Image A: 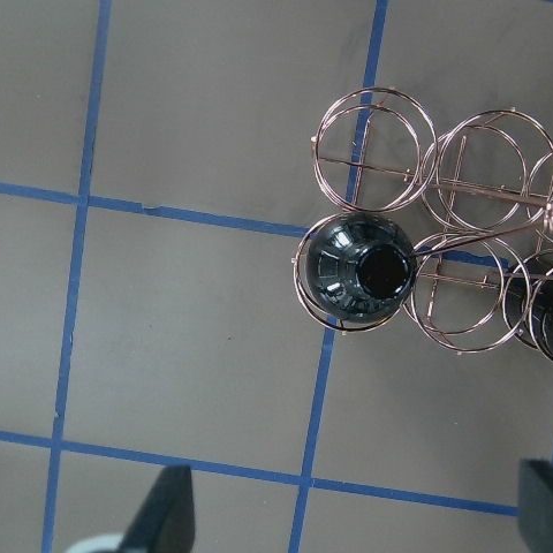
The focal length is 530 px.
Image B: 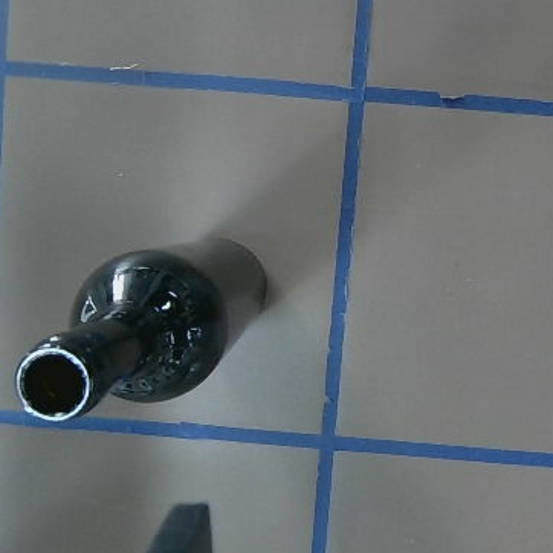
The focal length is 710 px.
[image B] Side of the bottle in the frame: left.
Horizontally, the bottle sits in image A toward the right.
